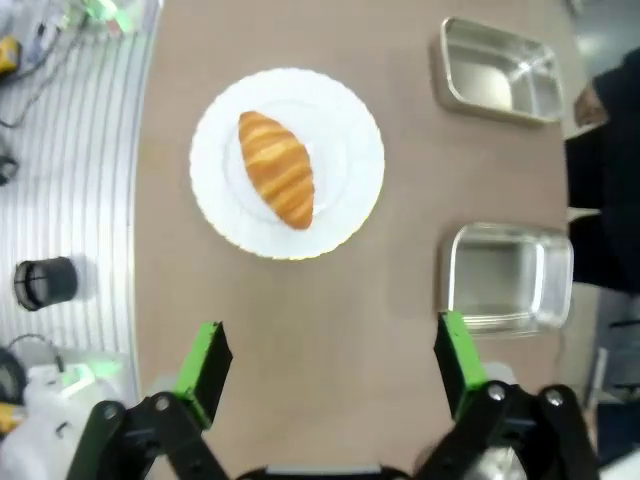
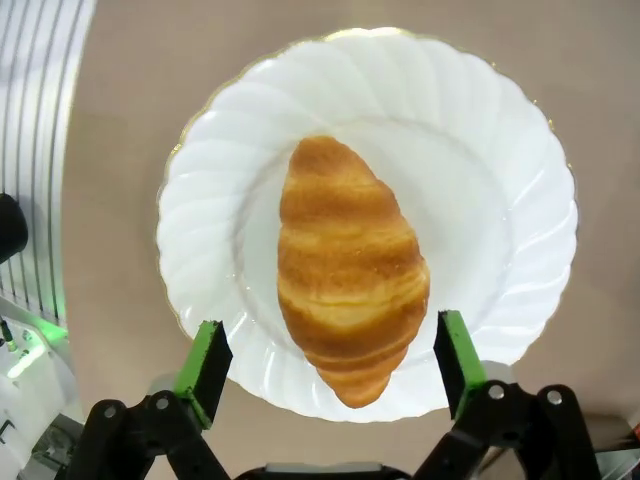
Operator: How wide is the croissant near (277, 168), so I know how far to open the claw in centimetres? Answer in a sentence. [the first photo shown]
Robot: I'd put it at 6.8 centimetres.
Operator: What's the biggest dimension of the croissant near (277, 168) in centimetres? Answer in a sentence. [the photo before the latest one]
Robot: It comes to about 12.7 centimetres.
